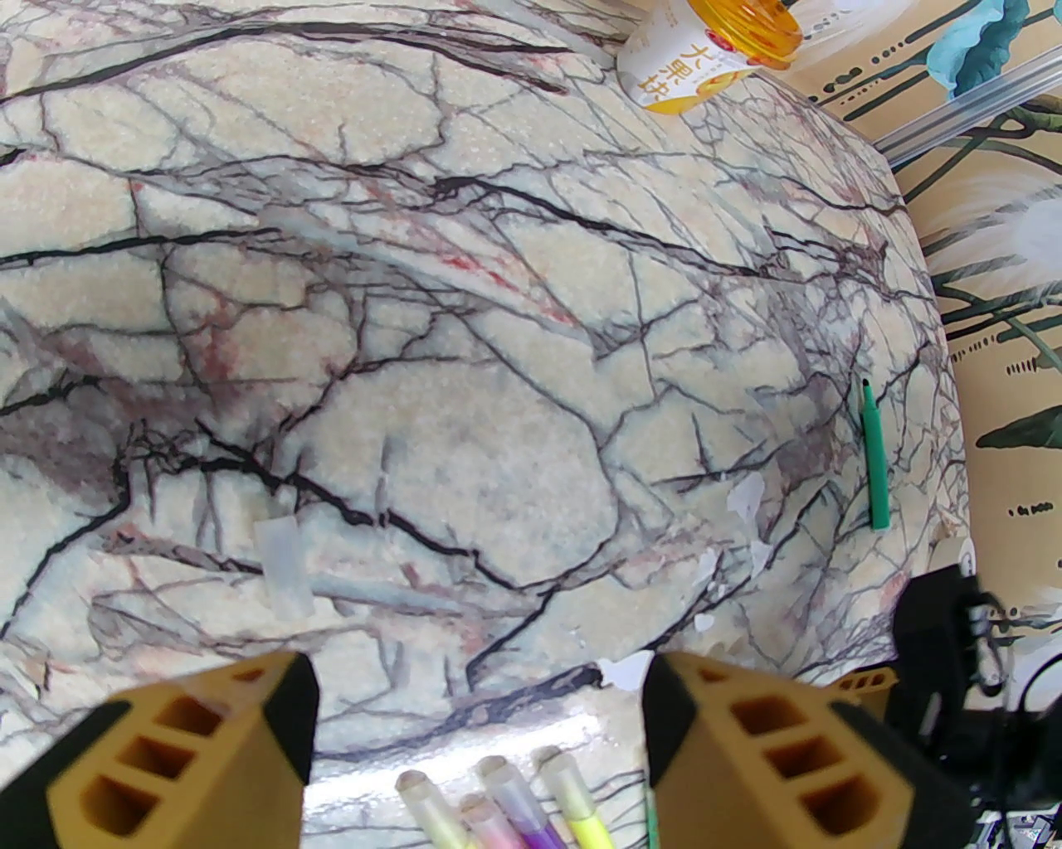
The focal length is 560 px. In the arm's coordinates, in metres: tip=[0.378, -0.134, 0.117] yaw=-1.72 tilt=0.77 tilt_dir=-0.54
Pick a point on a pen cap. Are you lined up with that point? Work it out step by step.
Pen cap: at (499, 776)
Going straight down, the gripper lands at: (350, 598)
Offset right in the image ≈ 0.060 m
Offset up in the image ≈ -0.084 m
Image right, in the arm's axes = (cos(yaw), sin(yaw)) = (cos(-1.72), sin(-1.72)) = (-0.149, -0.989)
Image up, in the arm's axes = (-sin(yaw), cos(yaw)) = (0.989, -0.149)
Move = offset right × image right + offset up × image up = 0.060 × (-0.149, -0.989) + (-0.084) × (0.989, -0.149) = (-0.092, -0.047) m
New position = tip + move = (0.378, -0.134) + (-0.092, -0.047) = (0.286, -0.181) m
Distance to move = √((-0.092)² + (-0.047)²) = 0.103 m
Lined up (within 0.02 m)? 0.103 ≥ 0.02, so no
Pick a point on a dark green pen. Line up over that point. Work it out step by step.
Dark green pen: at (872, 419)
Going straight down, the gripper lands at: (350, 598)
Offset right in the image ≈ 0.373 m
Offset up in the image ≈ 0.088 m
Image right, in the arm's axes = (cos(yaw), sin(yaw)) = (cos(-1.72), sin(-1.72)) = (-0.149, -0.989)
Image up, in the arm's axes = (-sin(yaw), cos(yaw)) = (0.989, -0.149)
Move = offset right × image right + offset up × image up = 0.373 × (-0.149, -0.989) + 0.088 × (0.989, -0.149) = (0.031, -0.382) m
New position = tip + move = (0.378, -0.134) + (0.031, -0.382) = (0.409, -0.516) m
Distance to move = √(0.031² + (-0.382)²) = 0.383 m
Lined up already (within 0.02 m)? 0.383 ≥ 0.02, so no
